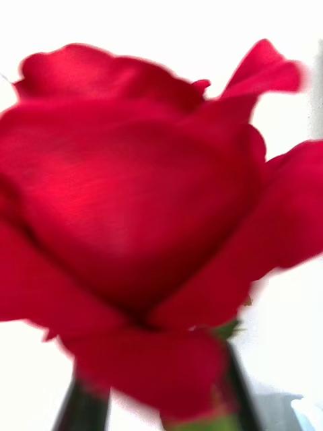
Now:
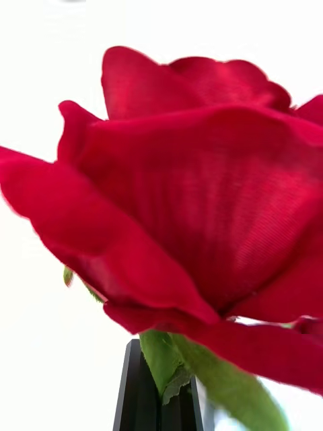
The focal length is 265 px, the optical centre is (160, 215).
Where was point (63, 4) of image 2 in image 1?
out of view
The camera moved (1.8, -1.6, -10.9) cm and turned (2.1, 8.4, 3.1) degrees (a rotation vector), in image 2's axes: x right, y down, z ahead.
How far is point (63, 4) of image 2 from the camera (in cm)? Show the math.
Same point in image 1: out of view, so can't triangulate
Depth by eye ≈ 19.4 cm
